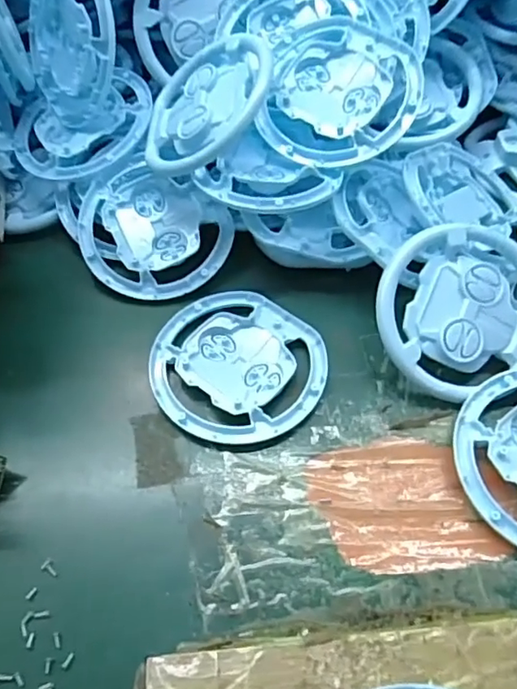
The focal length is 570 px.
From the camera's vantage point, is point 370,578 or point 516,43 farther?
point 516,43

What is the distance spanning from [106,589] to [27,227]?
0.262 meters

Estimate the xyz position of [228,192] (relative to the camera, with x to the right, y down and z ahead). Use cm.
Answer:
(-1.9, -9.2, 35.0)

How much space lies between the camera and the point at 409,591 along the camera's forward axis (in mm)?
274

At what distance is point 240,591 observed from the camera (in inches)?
10.77

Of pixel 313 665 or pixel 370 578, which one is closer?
pixel 313 665

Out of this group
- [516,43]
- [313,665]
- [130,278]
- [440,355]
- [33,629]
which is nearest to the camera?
[313,665]

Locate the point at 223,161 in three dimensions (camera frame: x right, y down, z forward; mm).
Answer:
(-22, -114, 359)

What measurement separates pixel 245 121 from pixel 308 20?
0.107m

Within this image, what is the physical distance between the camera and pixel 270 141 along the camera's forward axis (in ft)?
1.229

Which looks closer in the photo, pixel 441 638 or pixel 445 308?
pixel 441 638

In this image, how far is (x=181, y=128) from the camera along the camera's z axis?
0.369 meters

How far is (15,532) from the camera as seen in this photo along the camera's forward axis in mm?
290

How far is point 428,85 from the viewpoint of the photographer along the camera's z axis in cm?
43.8

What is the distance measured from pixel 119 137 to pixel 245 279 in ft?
0.442

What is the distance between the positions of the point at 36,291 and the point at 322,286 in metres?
0.196

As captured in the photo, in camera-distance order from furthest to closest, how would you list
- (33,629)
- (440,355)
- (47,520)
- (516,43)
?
(516,43), (440,355), (47,520), (33,629)

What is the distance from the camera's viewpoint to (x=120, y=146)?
0.395m

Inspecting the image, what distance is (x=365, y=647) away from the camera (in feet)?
0.788

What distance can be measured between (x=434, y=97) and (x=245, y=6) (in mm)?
151

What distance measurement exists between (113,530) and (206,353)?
11.8 centimetres

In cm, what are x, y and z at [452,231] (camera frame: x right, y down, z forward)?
(11.4, -6.6, 34.1)

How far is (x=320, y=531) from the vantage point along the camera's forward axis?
0.290 meters
